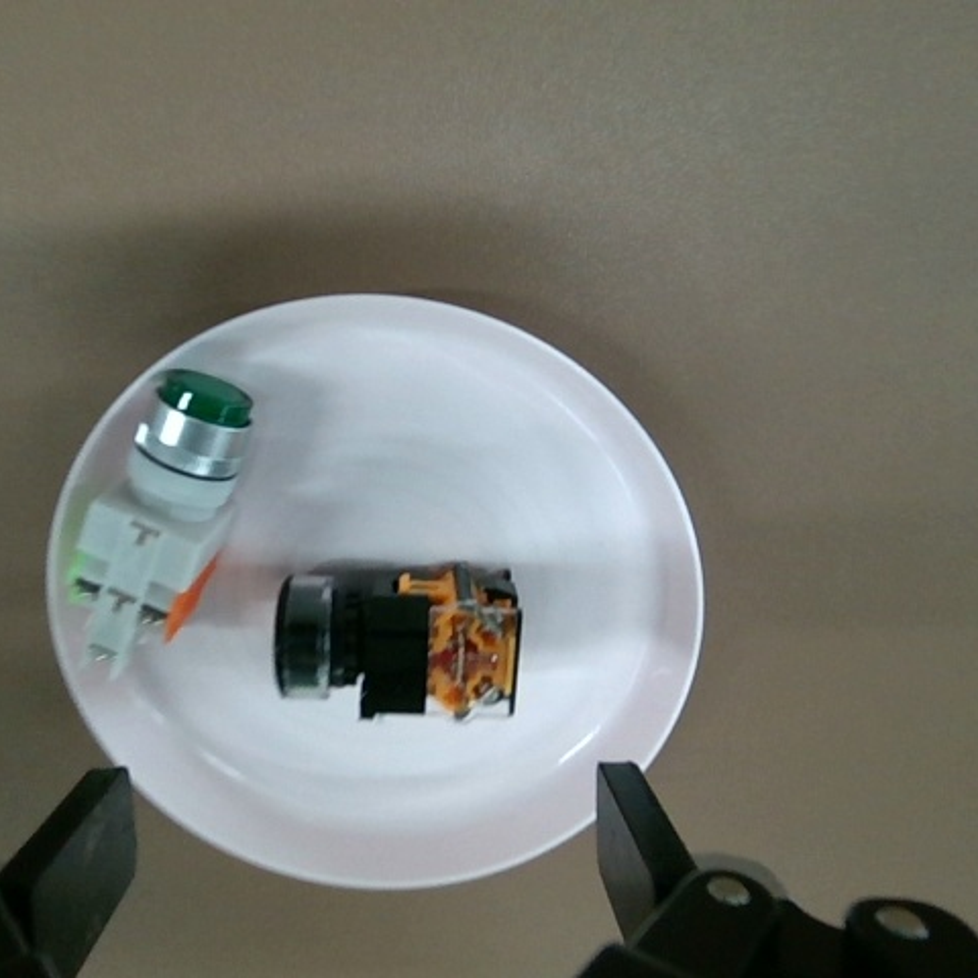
The real width of the plate at (426,432) is roughly 0.185 m.
